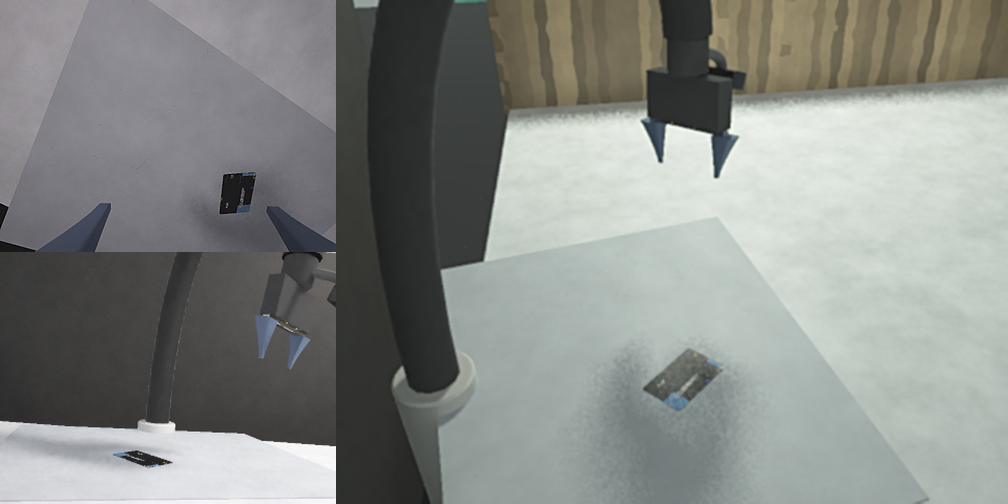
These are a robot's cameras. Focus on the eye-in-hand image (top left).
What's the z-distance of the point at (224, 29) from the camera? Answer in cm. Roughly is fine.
22 centimetres
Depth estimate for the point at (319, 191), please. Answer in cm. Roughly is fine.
33 centimetres
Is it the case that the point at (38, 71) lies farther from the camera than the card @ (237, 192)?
no
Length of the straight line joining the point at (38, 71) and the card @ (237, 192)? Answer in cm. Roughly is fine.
34 centimetres
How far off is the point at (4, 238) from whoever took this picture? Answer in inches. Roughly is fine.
13 inches
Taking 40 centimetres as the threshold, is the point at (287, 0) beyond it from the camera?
no
